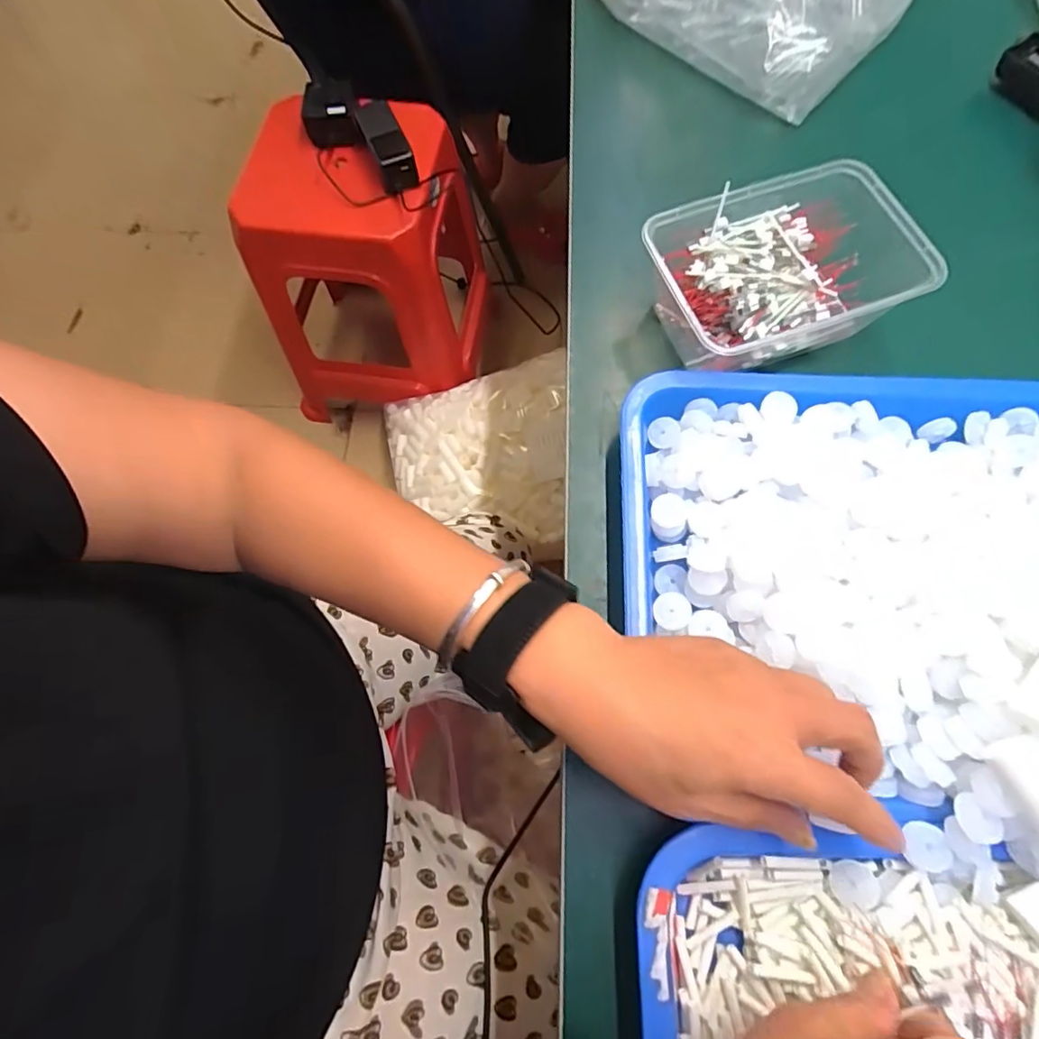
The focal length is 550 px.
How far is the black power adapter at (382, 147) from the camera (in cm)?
88.1
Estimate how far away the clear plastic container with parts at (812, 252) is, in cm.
38.6
